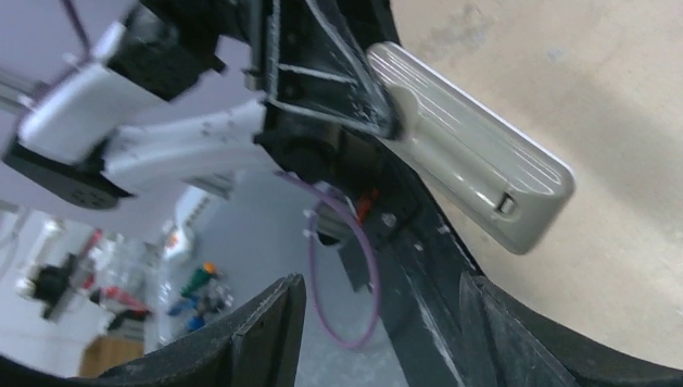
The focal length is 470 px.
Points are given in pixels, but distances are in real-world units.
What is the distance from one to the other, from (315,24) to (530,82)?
0.866 ft

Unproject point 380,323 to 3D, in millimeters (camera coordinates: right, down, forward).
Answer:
(39, 128, 463)

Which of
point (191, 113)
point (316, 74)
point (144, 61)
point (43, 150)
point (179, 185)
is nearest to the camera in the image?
point (316, 74)

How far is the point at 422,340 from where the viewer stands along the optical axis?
0.416 metres

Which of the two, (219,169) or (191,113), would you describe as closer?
(219,169)

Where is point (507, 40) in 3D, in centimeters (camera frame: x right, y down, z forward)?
(17.5, -16.0, 47.8)

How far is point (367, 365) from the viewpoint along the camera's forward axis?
455 millimetres

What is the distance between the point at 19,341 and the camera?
2.548m

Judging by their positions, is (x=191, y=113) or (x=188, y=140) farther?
(x=191, y=113)

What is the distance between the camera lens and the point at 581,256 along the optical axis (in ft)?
1.115

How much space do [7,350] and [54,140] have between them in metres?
2.585

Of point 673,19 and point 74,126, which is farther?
point 74,126

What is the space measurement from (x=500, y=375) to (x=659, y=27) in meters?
0.380

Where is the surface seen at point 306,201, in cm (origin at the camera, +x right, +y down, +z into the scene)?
(-4.5, 1.1, 64.7)

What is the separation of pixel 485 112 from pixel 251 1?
165 mm

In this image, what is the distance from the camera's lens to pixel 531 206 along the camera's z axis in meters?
0.194

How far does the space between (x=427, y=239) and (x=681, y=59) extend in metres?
0.262

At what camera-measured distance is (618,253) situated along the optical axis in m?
0.320

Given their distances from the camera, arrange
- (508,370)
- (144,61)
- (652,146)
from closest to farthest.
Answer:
(508,370) < (652,146) < (144,61)

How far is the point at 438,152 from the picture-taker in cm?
22.4

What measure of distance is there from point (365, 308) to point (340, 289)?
0.049m

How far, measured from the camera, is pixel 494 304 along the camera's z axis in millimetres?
105

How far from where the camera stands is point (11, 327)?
8.452 feet
